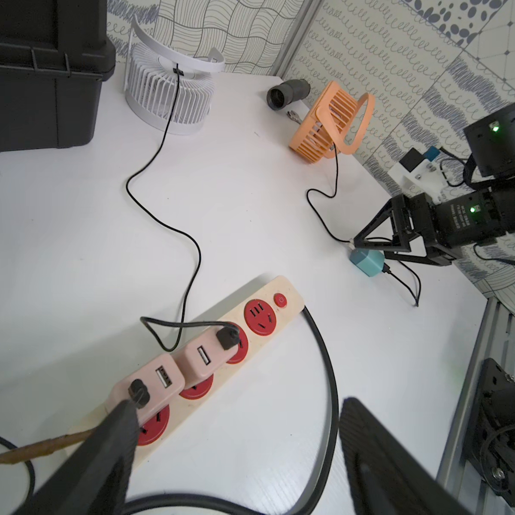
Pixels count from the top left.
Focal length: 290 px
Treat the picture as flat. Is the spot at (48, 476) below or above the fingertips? In the picture, the spot at (48, 476) is below the fingertips.
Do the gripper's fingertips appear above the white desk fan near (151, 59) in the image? No.
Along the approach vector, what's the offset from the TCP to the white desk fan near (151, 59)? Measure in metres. 0.394 m forward.
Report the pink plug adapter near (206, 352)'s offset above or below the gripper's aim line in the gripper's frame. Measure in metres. The up/down offset of the pink plug adapter near (206, 352) from the tool axis, in the gripper's frame, is 0.058 m down.
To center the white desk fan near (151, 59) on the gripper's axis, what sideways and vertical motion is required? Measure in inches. To line the gripper up with the white desk fan near (151, 59) in its own frame, it should move 4.7 in to the left and 5.1 in up.
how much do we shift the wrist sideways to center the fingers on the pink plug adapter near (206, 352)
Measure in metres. Roughly 0.023 m to the left for the pink plug adapter near (206, 352).
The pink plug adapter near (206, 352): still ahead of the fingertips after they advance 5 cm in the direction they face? yes
